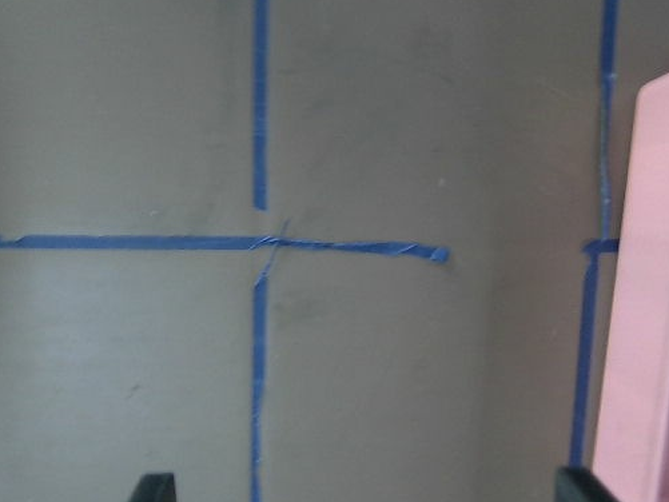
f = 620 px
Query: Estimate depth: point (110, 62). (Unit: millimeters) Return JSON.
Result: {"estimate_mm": 424}
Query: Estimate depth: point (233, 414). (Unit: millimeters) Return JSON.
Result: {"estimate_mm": 455}
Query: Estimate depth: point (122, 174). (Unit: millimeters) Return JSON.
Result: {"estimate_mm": 434}
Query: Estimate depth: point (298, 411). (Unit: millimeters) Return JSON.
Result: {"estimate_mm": 455}
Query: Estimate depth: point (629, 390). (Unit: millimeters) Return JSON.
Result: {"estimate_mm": 401}
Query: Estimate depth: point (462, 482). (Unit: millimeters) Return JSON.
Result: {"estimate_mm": 462}
